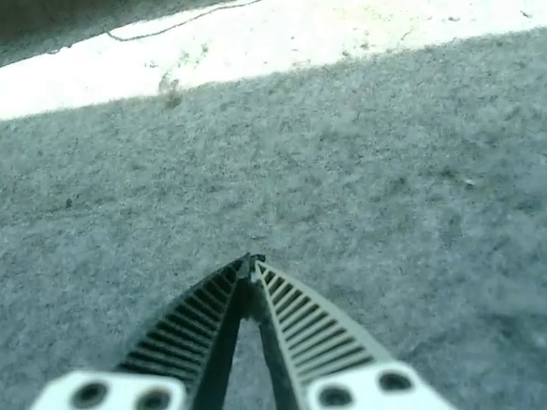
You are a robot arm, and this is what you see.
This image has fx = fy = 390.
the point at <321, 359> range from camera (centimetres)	8.0
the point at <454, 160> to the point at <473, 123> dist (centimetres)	2.7
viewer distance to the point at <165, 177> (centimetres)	23.4
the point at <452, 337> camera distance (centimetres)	16.5
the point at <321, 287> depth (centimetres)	18.5
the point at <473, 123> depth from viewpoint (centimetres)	21.1
